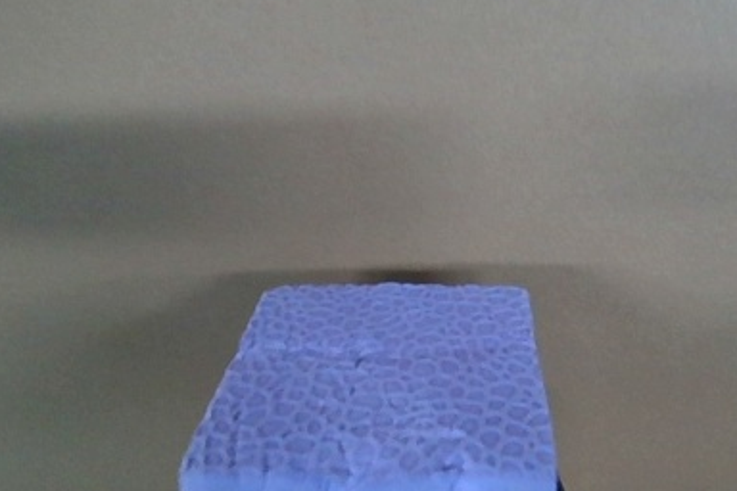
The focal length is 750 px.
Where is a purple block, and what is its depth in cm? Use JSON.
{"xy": [371, 465], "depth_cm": 11.2}
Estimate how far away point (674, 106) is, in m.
0.182
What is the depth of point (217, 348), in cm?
19.7
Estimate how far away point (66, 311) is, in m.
0.197
